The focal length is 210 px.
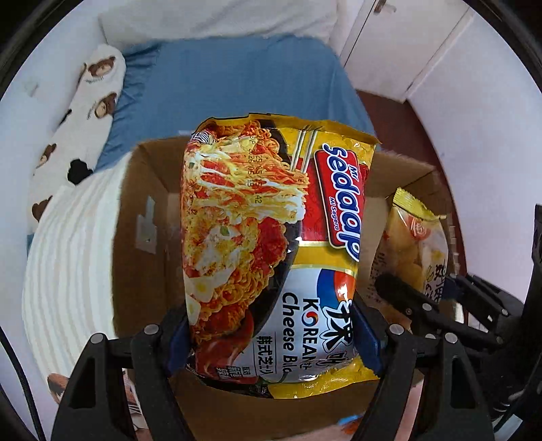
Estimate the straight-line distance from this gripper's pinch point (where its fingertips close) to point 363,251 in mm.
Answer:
161

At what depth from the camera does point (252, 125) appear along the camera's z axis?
9.9cm

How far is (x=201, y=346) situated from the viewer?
3.15 inches

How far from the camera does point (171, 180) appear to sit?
0.622 feet

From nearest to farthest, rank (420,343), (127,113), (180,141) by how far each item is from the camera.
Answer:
1. (420,343)
2. (180,141)
3. (127,113)

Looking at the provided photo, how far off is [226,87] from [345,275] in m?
0.95

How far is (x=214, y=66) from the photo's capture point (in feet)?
2.49

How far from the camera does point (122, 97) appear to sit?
0.67m

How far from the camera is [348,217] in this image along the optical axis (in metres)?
0.09

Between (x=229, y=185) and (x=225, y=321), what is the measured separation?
0.06m

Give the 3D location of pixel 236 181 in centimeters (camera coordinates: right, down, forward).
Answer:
(-1.4, -2.2, 8.8)

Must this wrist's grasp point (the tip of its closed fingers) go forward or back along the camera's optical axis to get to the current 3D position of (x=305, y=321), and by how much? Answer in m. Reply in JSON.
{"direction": "back", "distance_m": 0.050}

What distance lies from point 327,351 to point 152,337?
7.6 cm

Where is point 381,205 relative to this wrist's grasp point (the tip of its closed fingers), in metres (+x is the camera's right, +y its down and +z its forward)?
(0.160, -0.074, 0.133)

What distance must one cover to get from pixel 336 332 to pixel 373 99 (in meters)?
2.19

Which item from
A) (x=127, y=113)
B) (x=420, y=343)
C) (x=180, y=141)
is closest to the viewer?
(x=420, y=343)

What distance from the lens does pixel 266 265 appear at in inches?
3.25

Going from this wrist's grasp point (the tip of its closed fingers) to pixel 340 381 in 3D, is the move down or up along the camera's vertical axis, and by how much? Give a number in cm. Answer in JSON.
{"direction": "down", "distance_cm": 5.1}

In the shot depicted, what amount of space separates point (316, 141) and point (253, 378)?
0.12 meters

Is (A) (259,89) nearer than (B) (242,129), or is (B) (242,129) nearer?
(B) (242,129)

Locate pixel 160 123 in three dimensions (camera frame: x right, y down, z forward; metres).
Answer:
(-0.433, -0.439, 0.666)

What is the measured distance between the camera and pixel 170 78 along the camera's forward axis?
718 mm

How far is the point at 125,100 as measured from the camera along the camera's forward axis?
26.28 inches

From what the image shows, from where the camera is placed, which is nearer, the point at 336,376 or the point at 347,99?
the point at 336,376

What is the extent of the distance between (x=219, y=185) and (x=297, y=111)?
807 mm

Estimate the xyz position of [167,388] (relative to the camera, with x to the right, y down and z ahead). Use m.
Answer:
(-0.031, 0.047, 0.045)

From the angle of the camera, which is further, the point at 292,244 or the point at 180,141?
the point at 180,141
